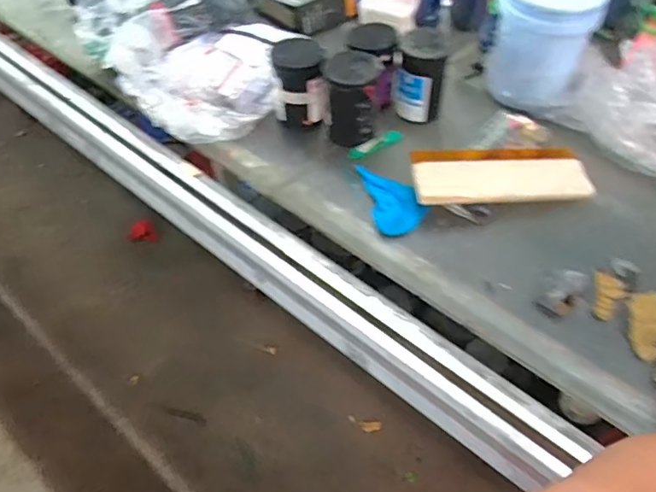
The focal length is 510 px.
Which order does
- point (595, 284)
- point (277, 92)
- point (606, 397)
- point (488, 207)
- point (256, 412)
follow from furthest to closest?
point (256, 412) > point (277, 92) > point (488, 207) > point (595, 284) > point (606, 397)

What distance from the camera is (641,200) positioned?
35.65 inches

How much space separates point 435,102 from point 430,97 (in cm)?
3.5

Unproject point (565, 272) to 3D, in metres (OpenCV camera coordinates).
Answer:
(0.395, 0.043, 0.826)

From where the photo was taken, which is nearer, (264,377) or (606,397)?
(606,397)

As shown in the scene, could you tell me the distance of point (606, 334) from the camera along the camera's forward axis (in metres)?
0.750

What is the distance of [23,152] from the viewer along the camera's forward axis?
6.644 ft

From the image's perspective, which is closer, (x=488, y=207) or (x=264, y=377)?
(x=488, y=207)

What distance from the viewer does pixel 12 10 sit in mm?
1360

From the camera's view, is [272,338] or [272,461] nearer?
[272,461]

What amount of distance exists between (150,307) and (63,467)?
0.500m

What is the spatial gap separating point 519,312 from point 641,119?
1.416 feet

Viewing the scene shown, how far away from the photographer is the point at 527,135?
3.230ft

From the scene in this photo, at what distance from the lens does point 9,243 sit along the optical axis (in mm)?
1868

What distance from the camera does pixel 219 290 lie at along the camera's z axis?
1.666 meters

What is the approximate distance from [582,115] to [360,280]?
1.823 ft

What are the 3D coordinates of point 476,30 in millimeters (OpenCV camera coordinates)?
(371, -538, 1251)

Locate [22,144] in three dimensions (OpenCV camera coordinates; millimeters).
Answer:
(-1157, -387, 2047)

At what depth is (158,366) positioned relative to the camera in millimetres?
1562

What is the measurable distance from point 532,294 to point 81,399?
1.286 metres

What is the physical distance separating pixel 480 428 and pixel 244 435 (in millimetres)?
947

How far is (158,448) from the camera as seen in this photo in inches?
55.48

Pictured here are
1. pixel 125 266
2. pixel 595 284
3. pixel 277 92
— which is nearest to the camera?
pixel 595 284
